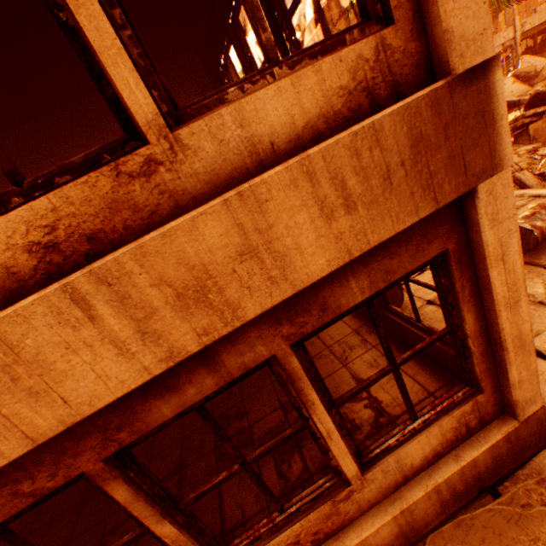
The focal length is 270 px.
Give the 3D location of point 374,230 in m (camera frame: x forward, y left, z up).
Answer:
(1.66, -0.62, 0.26)

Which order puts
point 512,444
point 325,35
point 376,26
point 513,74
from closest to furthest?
point 376,26 → point 325,35 → point 512,444 → point 513,74

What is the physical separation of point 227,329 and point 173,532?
5.61 feet

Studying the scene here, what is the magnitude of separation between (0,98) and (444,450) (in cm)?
740

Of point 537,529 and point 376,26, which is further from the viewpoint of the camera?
point 537,529

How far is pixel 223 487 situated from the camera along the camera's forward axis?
3.38m

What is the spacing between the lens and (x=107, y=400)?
1488 millimetres

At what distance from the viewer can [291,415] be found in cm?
383

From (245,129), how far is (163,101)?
42cm

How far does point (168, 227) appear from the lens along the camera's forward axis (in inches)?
53.3

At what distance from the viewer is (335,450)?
2.24 metres

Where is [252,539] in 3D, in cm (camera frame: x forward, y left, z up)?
(233, 17, -227)

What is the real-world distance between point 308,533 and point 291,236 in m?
2.67

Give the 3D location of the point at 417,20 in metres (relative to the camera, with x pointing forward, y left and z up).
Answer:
(1.55, -0.82, 1.43)

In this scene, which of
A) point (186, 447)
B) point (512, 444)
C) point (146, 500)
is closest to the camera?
point (146, 500)

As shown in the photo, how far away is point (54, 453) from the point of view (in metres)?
1.62

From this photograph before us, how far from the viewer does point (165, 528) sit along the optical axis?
1979 mm

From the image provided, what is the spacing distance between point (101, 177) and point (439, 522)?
4.06 meters

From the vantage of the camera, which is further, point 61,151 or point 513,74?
point 513,74

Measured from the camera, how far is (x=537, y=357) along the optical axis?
343 cm

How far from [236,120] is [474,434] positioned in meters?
3.48

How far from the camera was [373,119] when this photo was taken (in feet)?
4.89
